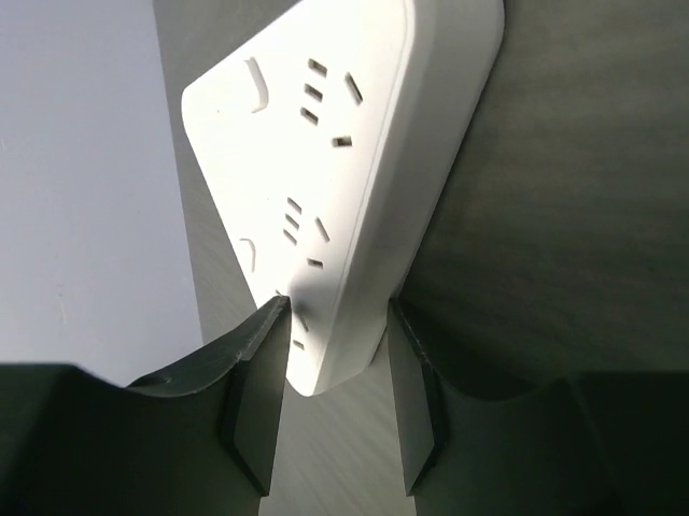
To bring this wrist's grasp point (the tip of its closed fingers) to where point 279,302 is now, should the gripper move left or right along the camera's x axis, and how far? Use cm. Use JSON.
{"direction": "left", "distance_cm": 1.9}

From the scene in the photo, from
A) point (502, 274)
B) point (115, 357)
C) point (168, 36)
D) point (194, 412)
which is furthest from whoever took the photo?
point (115, 357)

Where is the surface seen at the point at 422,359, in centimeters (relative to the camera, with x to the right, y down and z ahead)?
(1.6, 2.1, 8.9)

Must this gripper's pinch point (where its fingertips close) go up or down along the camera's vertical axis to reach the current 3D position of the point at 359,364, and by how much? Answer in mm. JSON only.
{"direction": "down", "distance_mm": 24}

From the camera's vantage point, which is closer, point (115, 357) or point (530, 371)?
point (530, 371)

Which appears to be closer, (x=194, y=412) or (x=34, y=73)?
(x=194, y=412)

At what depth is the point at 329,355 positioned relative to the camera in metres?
0.15

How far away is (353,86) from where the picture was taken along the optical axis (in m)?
0.10

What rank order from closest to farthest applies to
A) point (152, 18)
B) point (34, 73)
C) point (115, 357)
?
point (34, 73), point (152, 18), point (115, 357)

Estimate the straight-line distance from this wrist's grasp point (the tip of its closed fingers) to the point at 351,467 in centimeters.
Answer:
10.9

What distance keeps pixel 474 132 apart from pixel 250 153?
3.29 inches

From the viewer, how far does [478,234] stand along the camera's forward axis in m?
0.11

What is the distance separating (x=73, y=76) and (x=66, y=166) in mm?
109

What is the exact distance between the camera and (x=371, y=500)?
0.20m

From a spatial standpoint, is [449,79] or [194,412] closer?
[194,412]

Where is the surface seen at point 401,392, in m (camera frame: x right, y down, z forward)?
(0.015, 0.037, 0.114)

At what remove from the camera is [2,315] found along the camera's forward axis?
1.746 ft

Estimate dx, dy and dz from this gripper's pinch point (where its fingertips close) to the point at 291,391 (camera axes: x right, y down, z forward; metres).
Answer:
(-0.034, 0.072, 0.132)

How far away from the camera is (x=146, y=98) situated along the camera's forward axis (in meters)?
0.55

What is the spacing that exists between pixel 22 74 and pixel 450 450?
631 mm

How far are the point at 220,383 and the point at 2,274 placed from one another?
608mm

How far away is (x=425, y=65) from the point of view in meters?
0.09

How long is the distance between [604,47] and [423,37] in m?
0.03

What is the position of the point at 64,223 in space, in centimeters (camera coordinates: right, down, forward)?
(-36.5, -4.5, 54.1)

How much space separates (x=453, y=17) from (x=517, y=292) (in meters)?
0.06

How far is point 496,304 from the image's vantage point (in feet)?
0.36

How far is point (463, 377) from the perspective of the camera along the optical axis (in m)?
0.08
